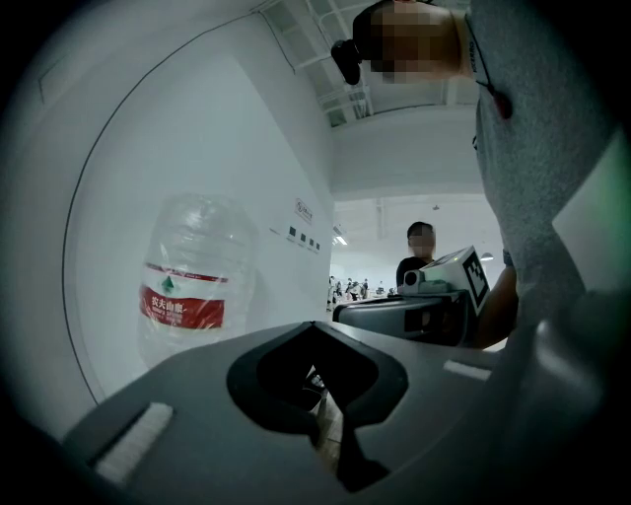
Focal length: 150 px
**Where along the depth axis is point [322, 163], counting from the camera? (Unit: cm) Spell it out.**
One hundred forty centimetres.

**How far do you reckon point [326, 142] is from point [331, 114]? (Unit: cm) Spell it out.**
Seventy-one centimetres.

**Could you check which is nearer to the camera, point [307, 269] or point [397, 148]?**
Point [307, 269].

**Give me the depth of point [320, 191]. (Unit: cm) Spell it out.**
One hundred thirty-three centimetres.

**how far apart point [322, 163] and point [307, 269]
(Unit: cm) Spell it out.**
One hundred eleven centimetres.

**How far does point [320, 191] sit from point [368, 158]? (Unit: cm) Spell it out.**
Eighty-four centimetres.

